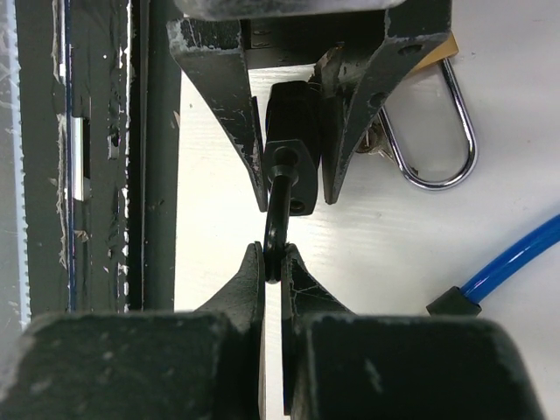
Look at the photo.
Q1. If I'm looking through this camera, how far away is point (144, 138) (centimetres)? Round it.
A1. From the lens, point (144, 138) is about 29cm away.

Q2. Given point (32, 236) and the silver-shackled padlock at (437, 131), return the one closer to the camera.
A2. Of point (32, 236) and the silver-shackled padlock at (437, 131), the lower depth value goes to the silver-shackled padlock at (437, 131).

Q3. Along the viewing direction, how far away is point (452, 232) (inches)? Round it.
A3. Point (452, 232) sits 8in from the camera.

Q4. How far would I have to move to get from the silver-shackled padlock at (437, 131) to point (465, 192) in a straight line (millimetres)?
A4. The silver-shackled padlock at (437, 131) and point (465, 192) sit about 40mm from each other.

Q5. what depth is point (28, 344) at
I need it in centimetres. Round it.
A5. Seen from the camera, point (28, 344) lies at a depth of 3cm.

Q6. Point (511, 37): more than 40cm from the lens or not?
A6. Nope.

